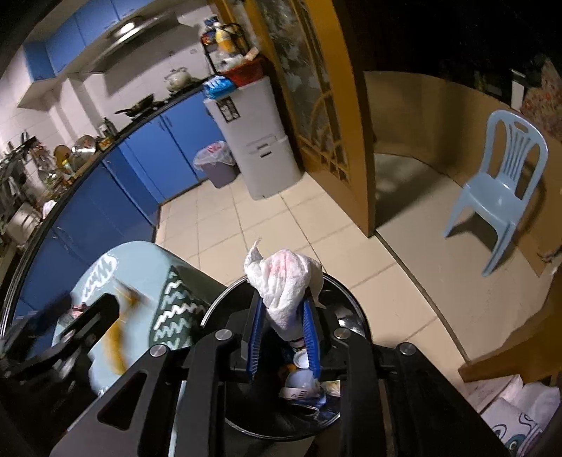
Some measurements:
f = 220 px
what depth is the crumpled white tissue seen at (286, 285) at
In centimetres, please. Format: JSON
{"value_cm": 10.5}
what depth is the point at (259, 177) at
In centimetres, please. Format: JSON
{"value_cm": 124.9}
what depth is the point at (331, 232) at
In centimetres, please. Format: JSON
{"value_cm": 101.8}
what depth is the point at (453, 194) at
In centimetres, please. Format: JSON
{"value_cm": 86.9}
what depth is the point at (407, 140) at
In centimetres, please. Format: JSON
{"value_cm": 113.8}
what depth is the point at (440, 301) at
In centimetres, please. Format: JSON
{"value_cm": 61.2}
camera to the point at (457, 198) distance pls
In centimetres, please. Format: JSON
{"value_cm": 84.6}
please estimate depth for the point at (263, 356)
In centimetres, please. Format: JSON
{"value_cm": 37.5}
